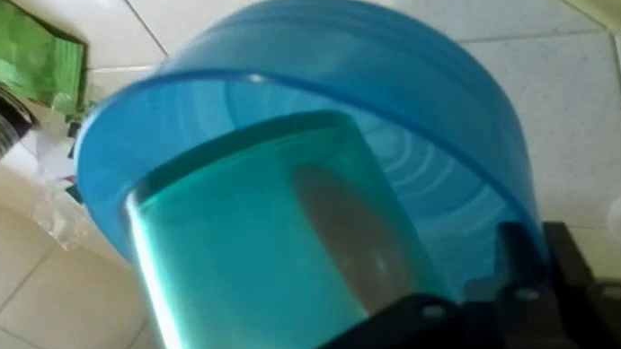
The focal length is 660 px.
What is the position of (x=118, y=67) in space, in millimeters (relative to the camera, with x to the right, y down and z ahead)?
(-101, -57, 377)

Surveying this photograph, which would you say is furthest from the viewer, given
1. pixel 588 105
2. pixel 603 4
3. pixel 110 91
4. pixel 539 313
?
pixel 110 91

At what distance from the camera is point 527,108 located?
0.253 meters

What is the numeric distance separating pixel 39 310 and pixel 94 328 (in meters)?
0.048

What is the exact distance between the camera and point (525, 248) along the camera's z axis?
0.471 ft

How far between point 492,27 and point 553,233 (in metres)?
0.105

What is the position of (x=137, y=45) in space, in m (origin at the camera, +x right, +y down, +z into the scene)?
(-0.085, -0.065, 0.350)

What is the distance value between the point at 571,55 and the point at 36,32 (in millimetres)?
276

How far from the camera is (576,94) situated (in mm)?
236

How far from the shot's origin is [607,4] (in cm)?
20.2

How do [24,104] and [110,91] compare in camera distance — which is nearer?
[110,91]

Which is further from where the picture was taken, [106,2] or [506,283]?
[106,2]

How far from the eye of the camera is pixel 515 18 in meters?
0.225

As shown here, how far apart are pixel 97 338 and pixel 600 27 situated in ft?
1.719

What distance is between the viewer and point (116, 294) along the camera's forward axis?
63.1 centimetres

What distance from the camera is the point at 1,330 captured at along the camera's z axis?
0.598m

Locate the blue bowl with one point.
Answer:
(448, 94)

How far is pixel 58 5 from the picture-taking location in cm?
35.7
